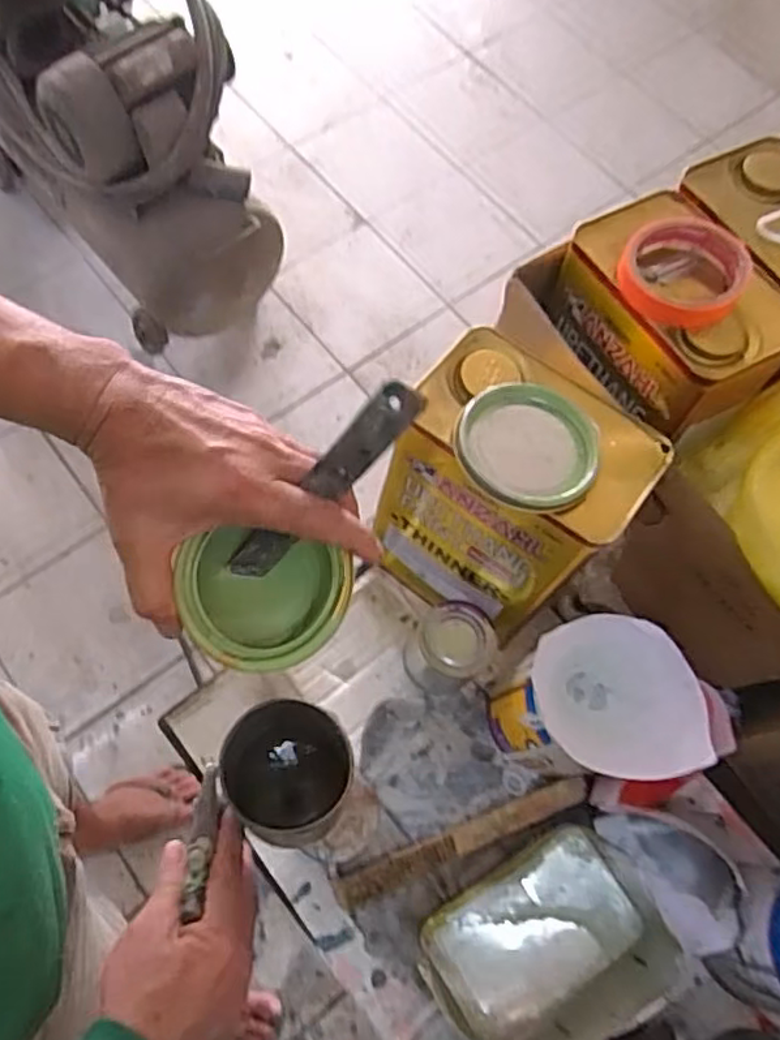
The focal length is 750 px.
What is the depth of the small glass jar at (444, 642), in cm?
65.8
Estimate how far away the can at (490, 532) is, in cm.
60.2
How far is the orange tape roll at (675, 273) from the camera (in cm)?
54.5
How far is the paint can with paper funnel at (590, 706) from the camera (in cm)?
59.0
